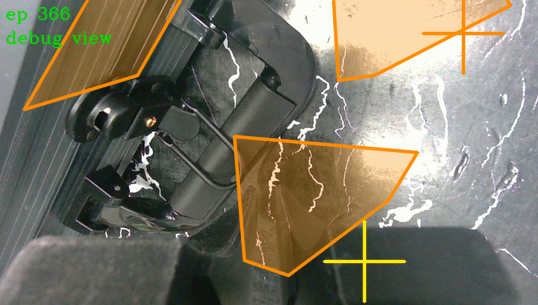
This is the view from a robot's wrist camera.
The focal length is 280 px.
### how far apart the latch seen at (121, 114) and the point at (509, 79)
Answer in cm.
16.3

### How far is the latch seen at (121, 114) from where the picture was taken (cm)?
10.0

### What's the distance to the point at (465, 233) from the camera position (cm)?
3.5

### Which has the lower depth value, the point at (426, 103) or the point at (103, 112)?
point at (103, 112)

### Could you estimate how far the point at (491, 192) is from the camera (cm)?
13.6

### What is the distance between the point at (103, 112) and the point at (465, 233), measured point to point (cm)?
10.9

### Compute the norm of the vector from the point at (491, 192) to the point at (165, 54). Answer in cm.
16.7

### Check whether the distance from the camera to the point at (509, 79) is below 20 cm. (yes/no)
Yes.

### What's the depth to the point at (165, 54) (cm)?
11.6

